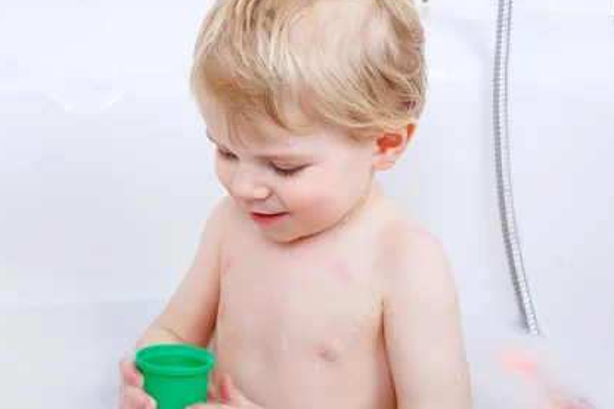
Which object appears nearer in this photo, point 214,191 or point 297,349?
point 297,349

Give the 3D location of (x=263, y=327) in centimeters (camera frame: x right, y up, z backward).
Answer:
(-4, -10, -92)

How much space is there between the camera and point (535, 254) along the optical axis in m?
1.32

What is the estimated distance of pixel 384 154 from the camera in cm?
87

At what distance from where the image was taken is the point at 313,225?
87 cm

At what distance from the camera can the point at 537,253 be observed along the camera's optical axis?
1.32 metres

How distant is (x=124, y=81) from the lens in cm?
123

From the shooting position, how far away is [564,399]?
112 cm

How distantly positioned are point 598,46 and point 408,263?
59 centimetres

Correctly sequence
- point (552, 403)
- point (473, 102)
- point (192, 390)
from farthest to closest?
point (473, 102)
point (552, 403)
point (192, 390)

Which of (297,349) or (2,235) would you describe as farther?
(2,235)

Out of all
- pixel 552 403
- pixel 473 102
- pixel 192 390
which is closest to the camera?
pixel 192 390

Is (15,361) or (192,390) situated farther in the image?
(15,361)

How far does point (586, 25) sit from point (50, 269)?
0.74 metres

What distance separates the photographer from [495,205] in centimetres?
132

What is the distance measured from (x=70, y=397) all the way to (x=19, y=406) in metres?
0.05

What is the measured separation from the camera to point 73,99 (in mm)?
1207

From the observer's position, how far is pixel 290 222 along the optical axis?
86cm

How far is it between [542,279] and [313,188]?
56 cm

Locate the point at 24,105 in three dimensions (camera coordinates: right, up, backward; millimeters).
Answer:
(-301, 105, -1192)

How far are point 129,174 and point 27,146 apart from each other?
114 mm

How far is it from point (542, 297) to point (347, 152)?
1.78 feet

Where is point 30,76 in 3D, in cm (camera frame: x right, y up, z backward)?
(-30, 14, -121)
